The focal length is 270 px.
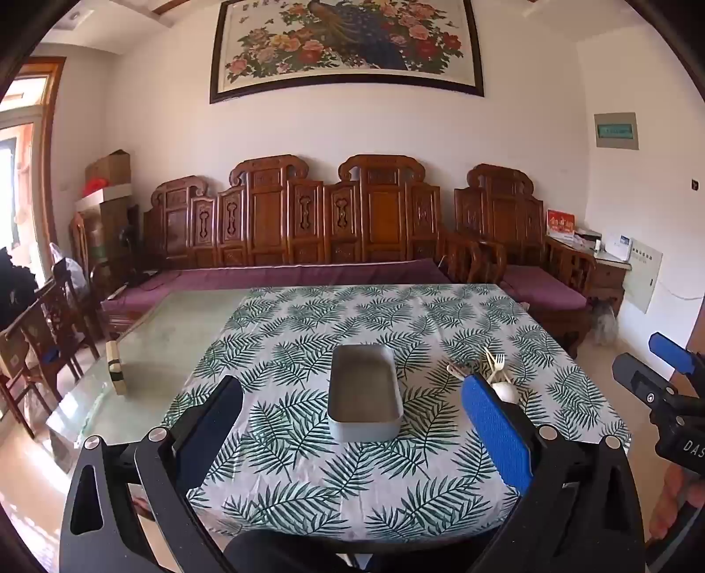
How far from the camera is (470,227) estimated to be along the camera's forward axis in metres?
1.549

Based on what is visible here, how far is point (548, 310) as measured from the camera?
1062mm

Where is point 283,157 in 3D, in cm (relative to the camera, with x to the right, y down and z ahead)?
(-41.9, -87.3, 145.6)

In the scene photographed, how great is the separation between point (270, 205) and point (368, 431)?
1491 mm

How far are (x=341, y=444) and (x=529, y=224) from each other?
5.968 ft

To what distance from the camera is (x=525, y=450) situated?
61 millimetres

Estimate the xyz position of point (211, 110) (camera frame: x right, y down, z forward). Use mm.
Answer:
(-950, -1279, 1318)

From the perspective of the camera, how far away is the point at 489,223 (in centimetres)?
152.9

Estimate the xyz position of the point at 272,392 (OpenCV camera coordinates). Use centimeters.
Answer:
(-16.2, 18.6, 51.0)

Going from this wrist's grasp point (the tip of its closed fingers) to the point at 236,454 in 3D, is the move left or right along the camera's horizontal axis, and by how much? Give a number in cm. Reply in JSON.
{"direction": "left", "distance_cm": 19.1}

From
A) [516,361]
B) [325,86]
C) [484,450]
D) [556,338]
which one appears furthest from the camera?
[325,86]

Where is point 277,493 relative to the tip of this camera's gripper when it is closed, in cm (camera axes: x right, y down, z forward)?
(-10.9, 24.6, 18.0)

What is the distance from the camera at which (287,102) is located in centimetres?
133.1

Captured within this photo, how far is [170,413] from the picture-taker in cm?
42.4

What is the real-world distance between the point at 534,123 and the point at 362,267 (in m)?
1.650

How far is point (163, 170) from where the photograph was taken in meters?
1.468

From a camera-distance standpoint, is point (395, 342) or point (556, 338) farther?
point (556, 338)

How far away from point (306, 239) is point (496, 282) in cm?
108.1

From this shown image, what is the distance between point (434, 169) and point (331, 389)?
1.516m

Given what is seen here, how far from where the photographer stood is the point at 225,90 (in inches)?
49.13

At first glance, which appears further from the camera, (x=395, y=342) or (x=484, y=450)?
(x=395, y=342)

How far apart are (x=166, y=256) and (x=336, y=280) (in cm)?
131.3

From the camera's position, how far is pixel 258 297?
0.915 metres

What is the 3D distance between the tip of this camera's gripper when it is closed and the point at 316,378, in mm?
446

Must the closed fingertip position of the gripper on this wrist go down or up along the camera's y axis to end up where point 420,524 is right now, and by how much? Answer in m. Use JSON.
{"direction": "down", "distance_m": 0.267}

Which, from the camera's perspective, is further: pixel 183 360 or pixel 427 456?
pixel 183 360

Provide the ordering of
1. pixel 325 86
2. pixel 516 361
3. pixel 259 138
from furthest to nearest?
1. pixel 259 138
2. pixel 325 86
3. pixel 516 361
